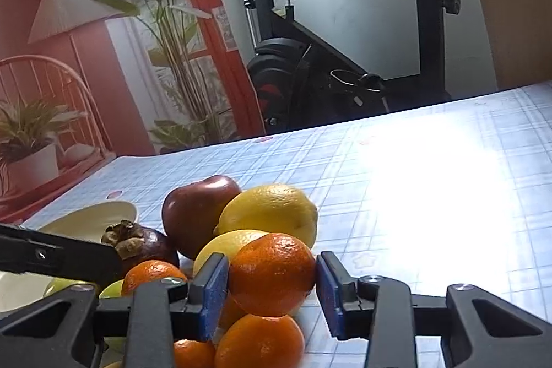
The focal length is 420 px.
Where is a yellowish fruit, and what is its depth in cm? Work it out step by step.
Location: (270, 208)
Opposite edges: (227, 205), (316, 218)
Size in the image = √((316 - 227)² + (218 - 205)²) = 90 px
Actual size ≈ 5.6 cm
Distance = focal length × actual size / size in the image = 420 × 5.6 / 90 = 26.1 cm
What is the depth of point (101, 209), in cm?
43.2
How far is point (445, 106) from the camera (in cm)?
44.7
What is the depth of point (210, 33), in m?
1.187
